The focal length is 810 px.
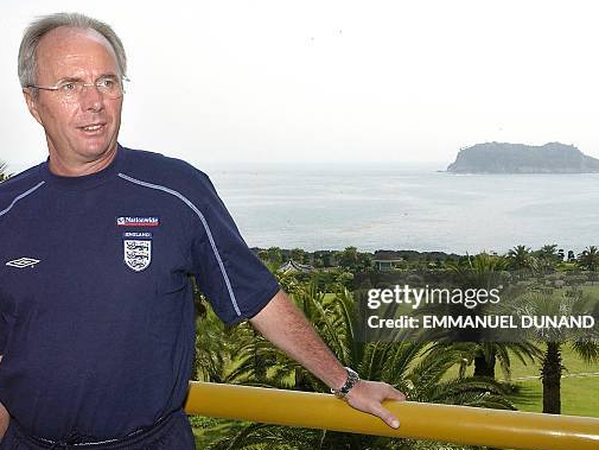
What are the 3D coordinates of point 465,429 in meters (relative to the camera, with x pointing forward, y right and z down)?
(1.38, 0.28, 0.35)

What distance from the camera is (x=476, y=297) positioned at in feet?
86.9

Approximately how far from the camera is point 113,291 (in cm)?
136

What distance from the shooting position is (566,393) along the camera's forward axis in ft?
165

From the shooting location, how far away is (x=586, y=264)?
1796 inches

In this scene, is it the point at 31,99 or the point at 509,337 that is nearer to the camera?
the point at 31,99

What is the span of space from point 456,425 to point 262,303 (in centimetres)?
40

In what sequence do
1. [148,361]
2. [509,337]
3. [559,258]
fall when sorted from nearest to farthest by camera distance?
[148,361], [509,337], [559,258]

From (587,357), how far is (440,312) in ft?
15.6

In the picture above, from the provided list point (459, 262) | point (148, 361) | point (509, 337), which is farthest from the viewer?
point (459, 262)

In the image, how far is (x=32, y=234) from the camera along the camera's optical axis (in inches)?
55.2

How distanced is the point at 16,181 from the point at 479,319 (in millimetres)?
27115

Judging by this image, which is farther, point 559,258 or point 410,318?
point 559,258

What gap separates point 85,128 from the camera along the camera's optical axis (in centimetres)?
140

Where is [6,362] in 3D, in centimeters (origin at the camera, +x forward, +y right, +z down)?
(144, -52, 24)

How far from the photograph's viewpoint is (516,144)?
79.9 m

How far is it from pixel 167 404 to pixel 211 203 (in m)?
0.37

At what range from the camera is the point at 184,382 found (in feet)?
4.87

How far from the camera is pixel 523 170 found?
7933 cm

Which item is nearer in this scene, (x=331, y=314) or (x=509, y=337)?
(x=331, y=314)

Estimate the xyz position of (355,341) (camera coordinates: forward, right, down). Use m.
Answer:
(12.05, 0.83, 1.73)

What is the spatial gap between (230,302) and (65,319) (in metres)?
0.29

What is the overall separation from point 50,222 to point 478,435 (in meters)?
0.82
